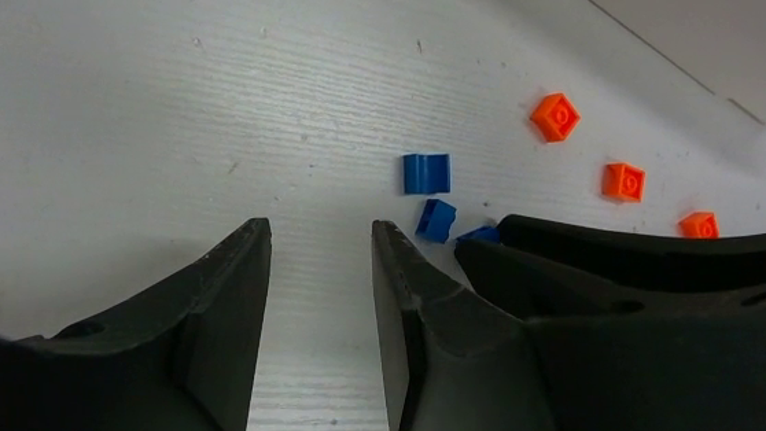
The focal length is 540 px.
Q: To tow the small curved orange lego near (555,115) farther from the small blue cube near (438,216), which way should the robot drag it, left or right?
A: right
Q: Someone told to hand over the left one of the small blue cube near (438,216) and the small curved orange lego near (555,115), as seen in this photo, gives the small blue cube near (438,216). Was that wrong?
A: no
